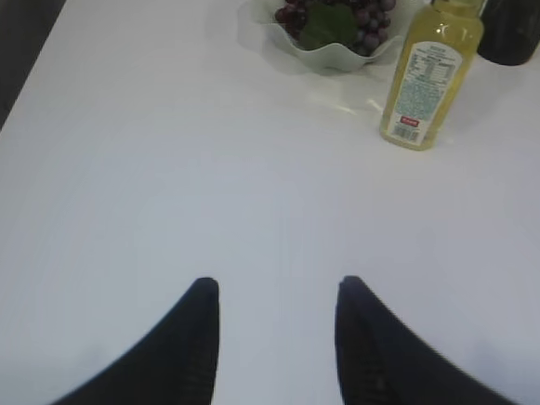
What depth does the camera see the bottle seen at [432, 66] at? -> 40.5cm.
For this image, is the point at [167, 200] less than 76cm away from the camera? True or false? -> True.
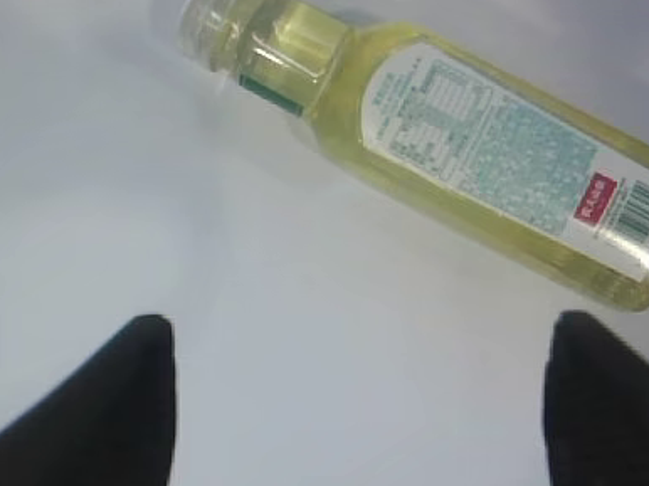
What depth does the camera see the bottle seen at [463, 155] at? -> 29.0cm.
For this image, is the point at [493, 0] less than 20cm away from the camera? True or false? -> False.
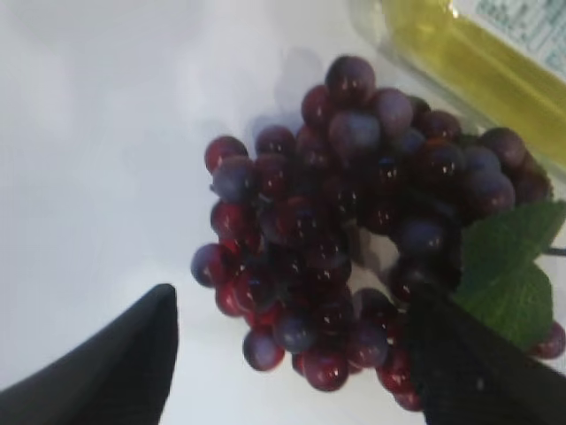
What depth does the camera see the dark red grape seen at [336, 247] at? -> 16.3cm.
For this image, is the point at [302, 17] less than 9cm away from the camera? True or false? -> False.
